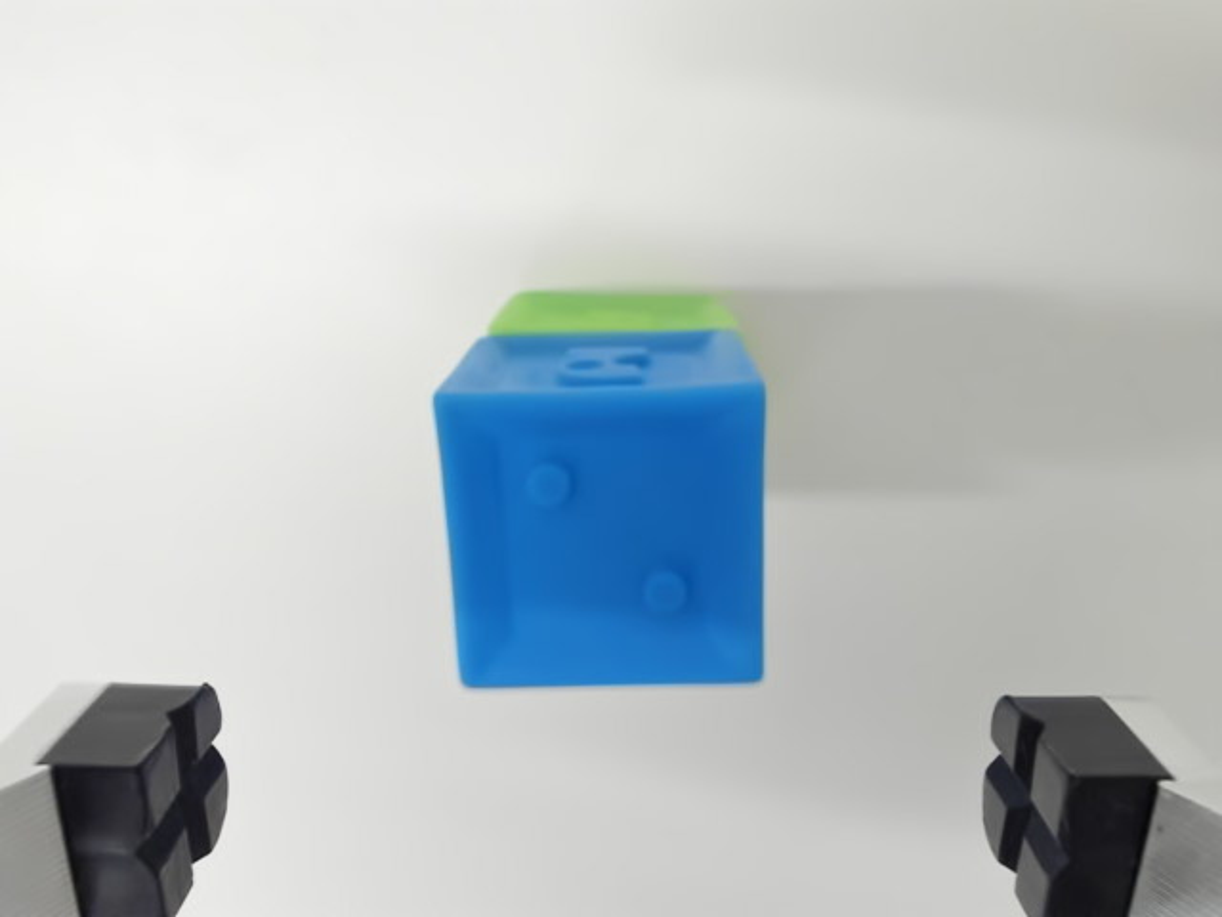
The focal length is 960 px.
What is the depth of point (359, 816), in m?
0.297
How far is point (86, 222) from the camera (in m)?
0.247
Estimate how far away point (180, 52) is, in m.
0.236
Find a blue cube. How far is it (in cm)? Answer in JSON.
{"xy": [604, 453], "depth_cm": 15.7}
